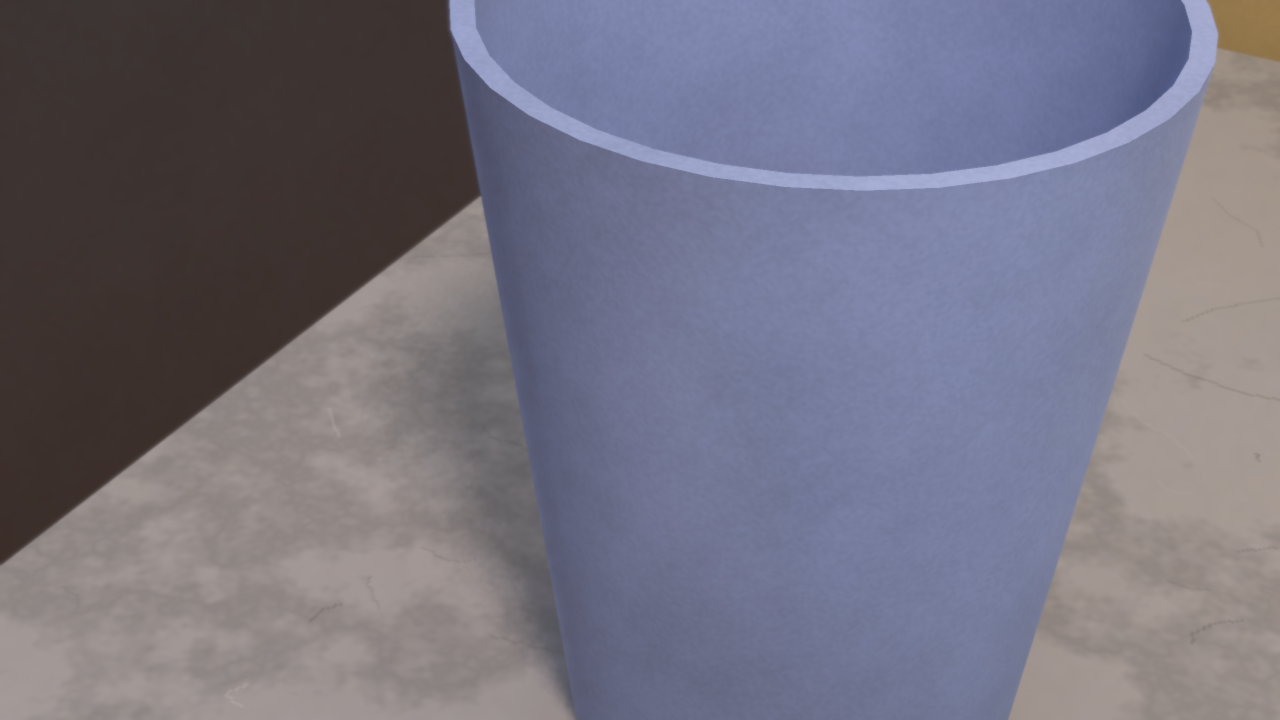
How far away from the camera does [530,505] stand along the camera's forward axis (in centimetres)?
36.3

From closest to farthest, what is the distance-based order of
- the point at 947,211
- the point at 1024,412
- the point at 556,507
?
the point at 947,211, the point at 1024,412, the point at 556,507

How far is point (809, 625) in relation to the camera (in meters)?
0.272

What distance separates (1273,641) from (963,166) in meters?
0.090

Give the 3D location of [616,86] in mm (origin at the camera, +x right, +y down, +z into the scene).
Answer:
(-3, -38, 305)

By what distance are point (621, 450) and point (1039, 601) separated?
0.067 metres

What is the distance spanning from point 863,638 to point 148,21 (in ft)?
1.599

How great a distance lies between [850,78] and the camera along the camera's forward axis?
31.4 cm

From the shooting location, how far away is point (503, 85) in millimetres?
247

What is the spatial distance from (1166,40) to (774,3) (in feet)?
0.199

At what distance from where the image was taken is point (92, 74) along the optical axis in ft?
2.250

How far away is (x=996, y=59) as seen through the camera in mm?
303

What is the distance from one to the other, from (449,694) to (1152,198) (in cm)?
13.3

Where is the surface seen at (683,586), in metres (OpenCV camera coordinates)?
(0.005, 0.028, 0.273)

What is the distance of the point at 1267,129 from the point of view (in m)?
0.475

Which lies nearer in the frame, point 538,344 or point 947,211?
point 947,211

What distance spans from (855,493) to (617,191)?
48 mm

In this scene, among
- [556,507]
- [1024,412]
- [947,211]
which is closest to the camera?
[947,211]

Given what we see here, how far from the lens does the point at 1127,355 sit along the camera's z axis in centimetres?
40.2

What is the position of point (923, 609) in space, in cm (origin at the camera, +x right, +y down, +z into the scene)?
(3.5, 3.1, 27.3)

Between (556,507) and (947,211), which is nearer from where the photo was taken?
(947,211)

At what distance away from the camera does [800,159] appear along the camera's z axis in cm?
32.0
